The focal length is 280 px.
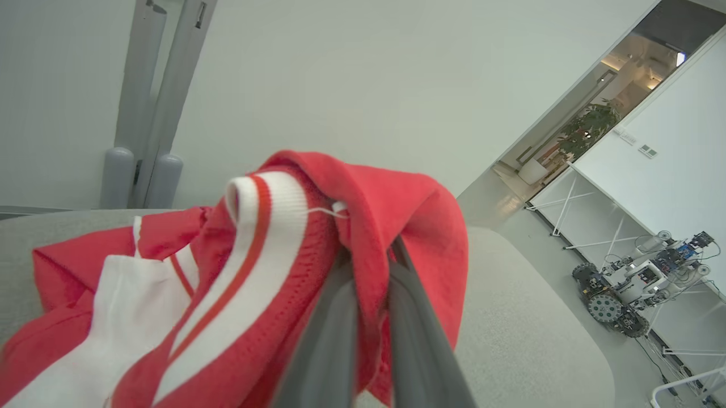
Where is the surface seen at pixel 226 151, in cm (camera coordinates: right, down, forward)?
(-27.1, -10.3, 55.1)

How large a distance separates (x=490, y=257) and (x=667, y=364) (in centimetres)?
321.9

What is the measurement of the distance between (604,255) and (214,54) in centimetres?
394.2

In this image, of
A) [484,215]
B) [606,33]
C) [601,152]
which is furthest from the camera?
[601,152]

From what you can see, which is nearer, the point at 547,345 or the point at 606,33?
the point at 547,345

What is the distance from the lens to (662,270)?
6.485 feet

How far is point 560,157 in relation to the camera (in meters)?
3.824

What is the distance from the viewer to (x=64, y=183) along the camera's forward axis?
0.455m

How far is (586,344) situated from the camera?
0.626 metres

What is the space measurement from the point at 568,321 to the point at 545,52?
0.683 meters

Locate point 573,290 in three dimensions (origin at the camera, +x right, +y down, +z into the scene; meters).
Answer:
(1.918, 0.797, 2.465)

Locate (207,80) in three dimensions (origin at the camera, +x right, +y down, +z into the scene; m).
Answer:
(-0.250, -0.198, 0.442)

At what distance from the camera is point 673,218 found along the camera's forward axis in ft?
8.371

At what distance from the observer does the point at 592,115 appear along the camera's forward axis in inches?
140.04

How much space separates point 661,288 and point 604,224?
1.219m

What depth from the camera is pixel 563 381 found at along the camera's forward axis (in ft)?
1.543

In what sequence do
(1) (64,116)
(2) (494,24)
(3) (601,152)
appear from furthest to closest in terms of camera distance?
1. (3) (601,152)
2. (2) (494,24)
3. (1) (64,116)

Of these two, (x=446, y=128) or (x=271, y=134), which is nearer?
(x=271, y=134)

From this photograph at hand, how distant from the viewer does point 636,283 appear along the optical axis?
206.5cm

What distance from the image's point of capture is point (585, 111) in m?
3.650

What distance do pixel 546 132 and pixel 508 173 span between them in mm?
764

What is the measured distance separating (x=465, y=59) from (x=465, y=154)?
0.356 meters

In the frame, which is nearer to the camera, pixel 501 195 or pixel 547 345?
pixel 547 345
